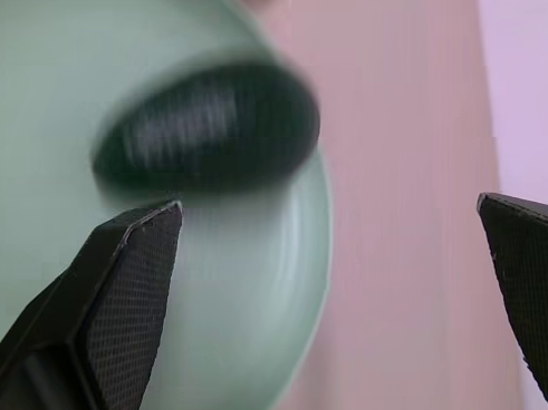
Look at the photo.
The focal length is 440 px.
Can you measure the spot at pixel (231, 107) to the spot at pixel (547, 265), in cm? From the spot at pixel (231, 107) to the spot at pixel (547, 265) it is 10.9 cm.
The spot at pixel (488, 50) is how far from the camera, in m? Measured from the camera, the spot at pixel (488, 50) is 0.539 m away.
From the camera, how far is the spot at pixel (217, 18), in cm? From where the picture was taken, the spot at pixel (217, 18) is about 19.7 cm away.
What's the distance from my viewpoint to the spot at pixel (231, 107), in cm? From the viewpoint of this photo, the spot at pixel (231, 107) is 15.3 cm away.
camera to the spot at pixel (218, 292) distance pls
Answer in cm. The spot at pixel (218, 292) sits 18.6 cm from the camera.
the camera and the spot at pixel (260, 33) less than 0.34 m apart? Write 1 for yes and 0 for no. 1
